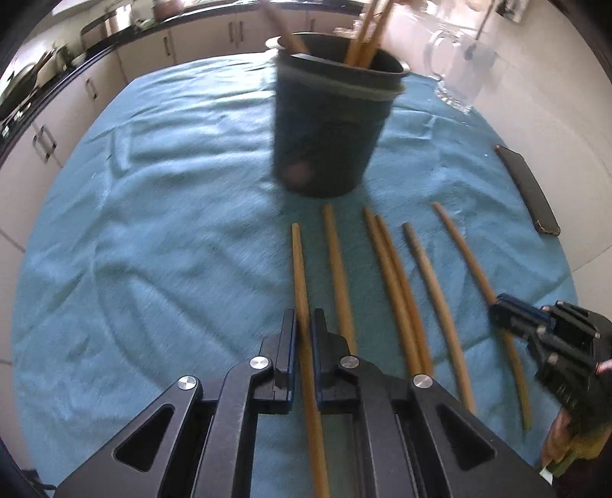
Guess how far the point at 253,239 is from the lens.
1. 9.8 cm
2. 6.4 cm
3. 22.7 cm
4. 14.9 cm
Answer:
4
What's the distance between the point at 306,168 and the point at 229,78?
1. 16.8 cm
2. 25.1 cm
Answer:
2
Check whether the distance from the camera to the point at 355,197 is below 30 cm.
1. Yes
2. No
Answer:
1
